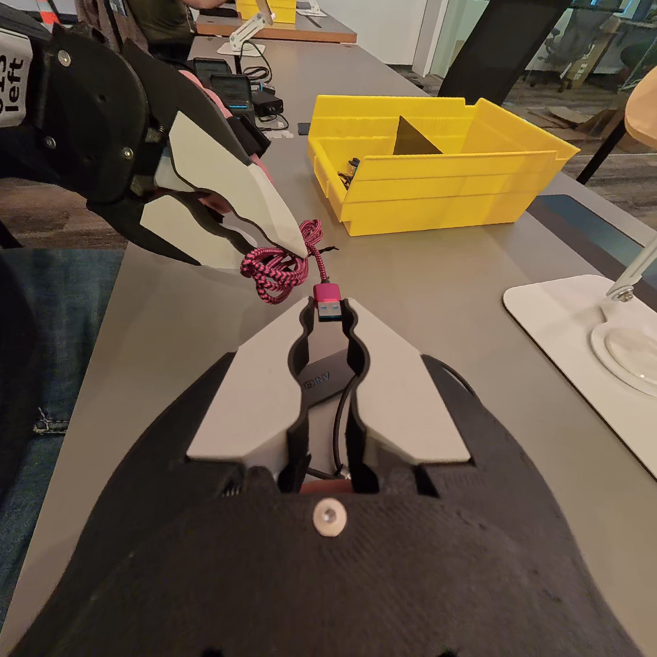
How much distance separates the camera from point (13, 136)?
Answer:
Roughly 0.149 metres
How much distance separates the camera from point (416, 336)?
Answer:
Roughly 0.272 metres
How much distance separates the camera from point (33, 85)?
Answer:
Roughly 0.134 metres
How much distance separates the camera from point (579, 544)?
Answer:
Roughly 0.177 metres
